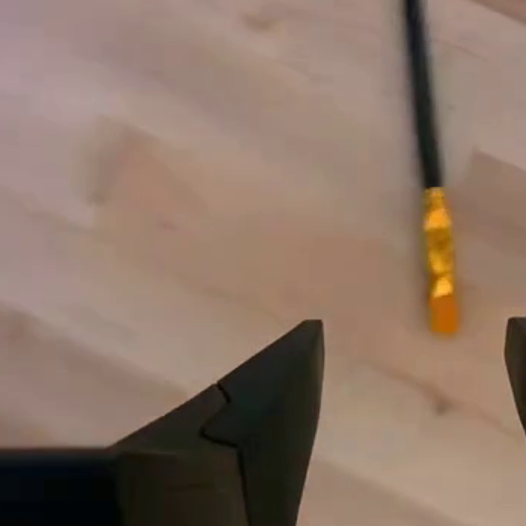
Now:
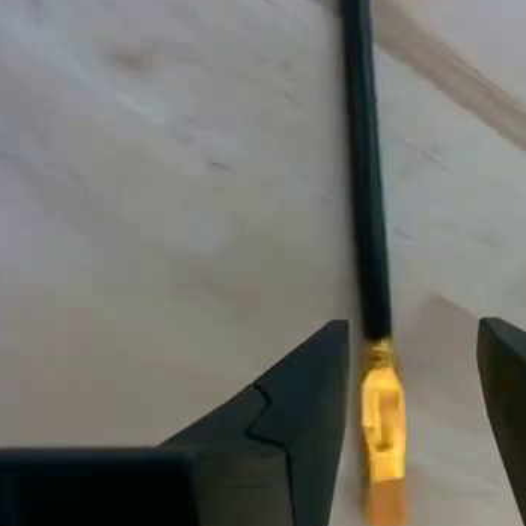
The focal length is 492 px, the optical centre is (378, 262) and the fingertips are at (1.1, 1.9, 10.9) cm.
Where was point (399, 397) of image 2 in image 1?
[450, 233]
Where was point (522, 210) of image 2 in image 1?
out of view
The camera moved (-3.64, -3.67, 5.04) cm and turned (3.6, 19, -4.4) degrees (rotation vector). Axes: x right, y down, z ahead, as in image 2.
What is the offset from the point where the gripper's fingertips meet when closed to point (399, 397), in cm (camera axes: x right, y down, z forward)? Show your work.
Match in image 1: (450, 233)
Lens distortion: small
Without the rotation = (450, 233) rotated by (-3.6, -19, 4.4) degrees = (286, 263)
Shift in y = 263 − 397 = -134 px
Pixels from centre = 263 − 262 = 1 px
Depth = (focal length × move down − pixels from centre × move ahead) / shift = (492 × (-3.67) − 1 × 5.04) / (-134) = (-1805.64 − 5.04) / (-134) = -1810.68 / (-134) = 13.5 cm
Right of the camera = (x − centre x) × depth / focal length = (399 − 378) × 13.5 / 492 = 0.6 cm
Down from the camera = (y − centre y) × depth / focal length = (397 − 262) × 13.5 / 492 = 3.7 cm
From the fingertips = (right, down, depth) − fingertips = (0.6, 3.7, 13.5) − (1.1, 1.9, 10.9) = (-0.5, 1.8, 2.6) cm
Between the fingers? no
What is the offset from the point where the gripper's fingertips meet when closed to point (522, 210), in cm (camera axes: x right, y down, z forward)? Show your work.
Match in image 1: out of view, so can't triangulate
Estimated depth ≈ 13.1 cm
Right of the camera = (x − centre x) × depth / focal length = (522 − 378) × 13.1 / 492 = 3.8 cm
Down from the camera = (y − centre y) × depth / focal length = (210 − 262) × 13.1 / 492 = -1.4 cm
From the fingertips = (right, down, depth) − fingertips = (3.8, -1.4, 13.1) − (1.1, 1.9, 10.9) = (2.7, -3.3, 2.2) cm
Between the fingers? no
